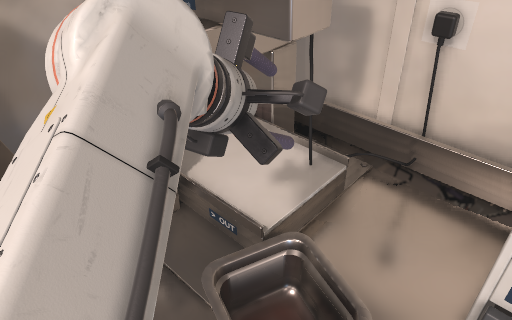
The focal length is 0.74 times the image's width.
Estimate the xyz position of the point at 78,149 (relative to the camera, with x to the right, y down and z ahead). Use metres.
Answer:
(-0.069, -0.004, 0.147)

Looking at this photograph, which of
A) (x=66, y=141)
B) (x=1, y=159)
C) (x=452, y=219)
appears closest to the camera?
(x=66, y=141)

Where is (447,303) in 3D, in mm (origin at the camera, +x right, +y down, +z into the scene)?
(279, 209, 554)

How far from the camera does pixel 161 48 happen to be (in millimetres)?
213

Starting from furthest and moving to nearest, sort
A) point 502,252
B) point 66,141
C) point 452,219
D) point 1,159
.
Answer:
point 1,159 → point 452,219 → point 502,252 → point 66,141

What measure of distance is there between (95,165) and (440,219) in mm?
680

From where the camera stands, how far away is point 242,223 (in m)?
0.603

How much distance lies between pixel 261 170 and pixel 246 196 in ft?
0.253

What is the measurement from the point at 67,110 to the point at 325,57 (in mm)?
773

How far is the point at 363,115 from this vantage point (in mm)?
846

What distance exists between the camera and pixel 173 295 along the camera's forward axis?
0.579 meters

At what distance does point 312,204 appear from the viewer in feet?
2.200

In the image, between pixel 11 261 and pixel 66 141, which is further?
pixel 66 141

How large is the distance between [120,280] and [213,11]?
551 millimetres

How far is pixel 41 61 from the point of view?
1.533 meters

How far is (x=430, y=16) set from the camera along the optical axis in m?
0.671

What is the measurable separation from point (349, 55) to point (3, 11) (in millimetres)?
1285

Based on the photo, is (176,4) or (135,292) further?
(176,4)

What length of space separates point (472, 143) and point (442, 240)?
204 millimetres

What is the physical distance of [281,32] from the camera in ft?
1.747

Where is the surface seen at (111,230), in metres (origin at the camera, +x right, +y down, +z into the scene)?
(-0.055, 0.027, 0.144)

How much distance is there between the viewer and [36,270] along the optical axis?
0.119 m

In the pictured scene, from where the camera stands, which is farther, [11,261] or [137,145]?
[137,145]
